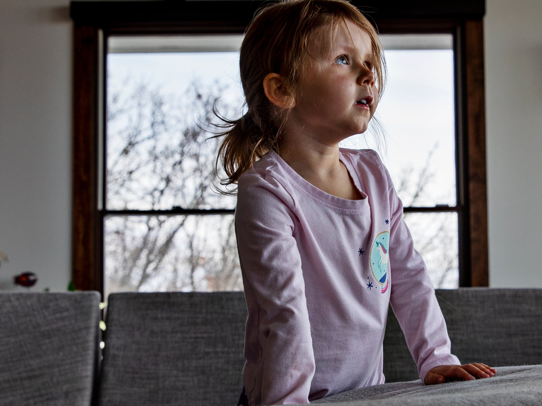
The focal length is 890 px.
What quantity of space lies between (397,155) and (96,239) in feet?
5.39

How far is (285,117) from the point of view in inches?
61.3

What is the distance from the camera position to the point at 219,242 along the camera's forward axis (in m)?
4.67

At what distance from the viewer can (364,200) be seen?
1469 mm

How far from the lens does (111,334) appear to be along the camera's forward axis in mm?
1727

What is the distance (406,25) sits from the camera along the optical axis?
475 cm

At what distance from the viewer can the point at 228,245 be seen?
4.65 m

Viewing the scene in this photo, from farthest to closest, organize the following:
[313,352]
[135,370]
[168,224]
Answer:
1. [168,224]
2. [135,370]
3. [313,352]

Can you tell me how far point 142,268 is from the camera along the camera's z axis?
4.68m

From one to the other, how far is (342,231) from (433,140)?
11.3 ft

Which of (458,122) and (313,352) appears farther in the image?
(458,122)

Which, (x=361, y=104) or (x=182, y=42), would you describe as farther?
(x=182, y=42)

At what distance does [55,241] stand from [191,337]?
3082 millimetres

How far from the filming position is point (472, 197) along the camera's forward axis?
4563 mm

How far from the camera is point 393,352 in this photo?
168 cm

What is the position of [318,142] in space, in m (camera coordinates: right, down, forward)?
(0.08, -0.10, 1.52)

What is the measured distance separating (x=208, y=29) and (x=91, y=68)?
647mm

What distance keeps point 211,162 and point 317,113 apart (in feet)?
10.8

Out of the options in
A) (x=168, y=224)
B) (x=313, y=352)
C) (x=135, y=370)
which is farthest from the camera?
(x=168, y=224)

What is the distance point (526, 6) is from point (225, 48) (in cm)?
162

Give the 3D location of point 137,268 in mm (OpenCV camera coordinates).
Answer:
(-699, 345, 4682)

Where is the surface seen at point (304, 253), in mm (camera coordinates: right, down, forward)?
(53, 80, 1389)

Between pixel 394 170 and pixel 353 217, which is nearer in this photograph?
pixel 353 217
